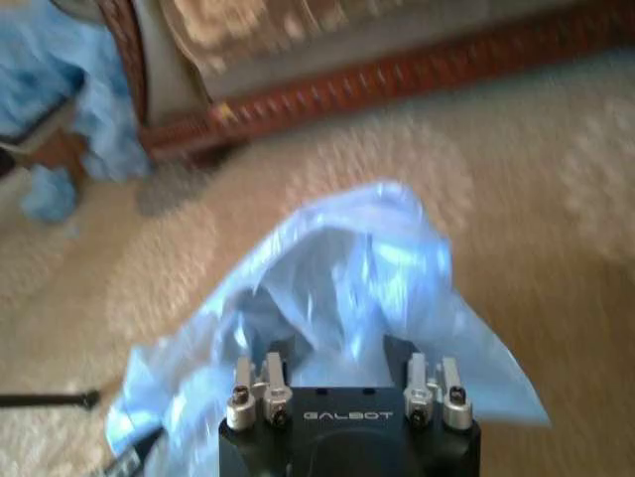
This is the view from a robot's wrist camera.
Q: Next: depth of the point at (514,194) minus depth of the point at (598,442). Reply in plain English.
A: Estimated 22.5 centimetres.
Q: Taking depth into account, what's the distance between the point at (199,121) and the point at (598,442)? Reply in plain English.
A: Roughly 94.4 centimetres in a straight line.
Q: How far off is the point at (376,32) from whoever took this picture? Reply in plain English.
A: Looks like 69.5 centimetres.
Q: Work out how much farther the point at (199,121) lies from the camera than the point at (441,218) does. Reply in plain English.
A: 23.0 centimetres farther.
Q: Find the distance between the point at (514,194) and the point at (441,218). Reply in plain English.
A: Approximately 14.2 centimetres.
